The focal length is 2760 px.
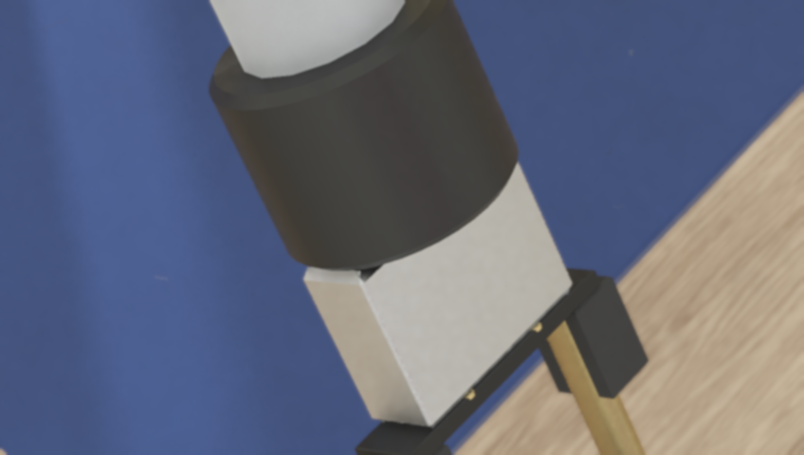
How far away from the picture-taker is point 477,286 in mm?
818

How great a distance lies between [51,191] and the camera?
42.71 inches

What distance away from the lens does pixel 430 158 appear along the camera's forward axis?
0.77 meters

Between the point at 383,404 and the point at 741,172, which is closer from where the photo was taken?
the point at 383,404

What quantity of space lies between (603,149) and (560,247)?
4.3 centimetres

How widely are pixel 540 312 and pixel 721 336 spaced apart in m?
0.94

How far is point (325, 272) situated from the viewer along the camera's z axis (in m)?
0.80

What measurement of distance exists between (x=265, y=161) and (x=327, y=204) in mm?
21

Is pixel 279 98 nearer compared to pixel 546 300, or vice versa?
pixel 279 98

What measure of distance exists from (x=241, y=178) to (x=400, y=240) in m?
0.32

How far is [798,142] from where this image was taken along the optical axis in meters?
1.79

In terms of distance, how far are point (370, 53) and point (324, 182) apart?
0.04m

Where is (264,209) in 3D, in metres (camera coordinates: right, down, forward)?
(-0.054, -0.007, 1.083)

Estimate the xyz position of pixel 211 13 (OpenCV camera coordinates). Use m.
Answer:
(-0.076, -0.085, 1.099)

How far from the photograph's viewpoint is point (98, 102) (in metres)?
1.09

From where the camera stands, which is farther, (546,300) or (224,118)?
(546,300)

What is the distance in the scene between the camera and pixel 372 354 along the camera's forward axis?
0.80 metres

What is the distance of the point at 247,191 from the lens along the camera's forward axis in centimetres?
108.4

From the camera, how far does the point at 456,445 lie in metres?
1.07

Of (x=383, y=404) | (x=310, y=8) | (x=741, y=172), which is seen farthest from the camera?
(x=741, y=172)

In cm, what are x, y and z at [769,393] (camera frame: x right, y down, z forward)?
(23.3, 10.6, 175.5)

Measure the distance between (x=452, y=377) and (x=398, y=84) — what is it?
0.10 m

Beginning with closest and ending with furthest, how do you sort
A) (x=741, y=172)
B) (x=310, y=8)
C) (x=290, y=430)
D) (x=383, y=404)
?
(x=310, y=8) < (x=383, y=404) < (x=290, y=430) < (x=741, y=172)
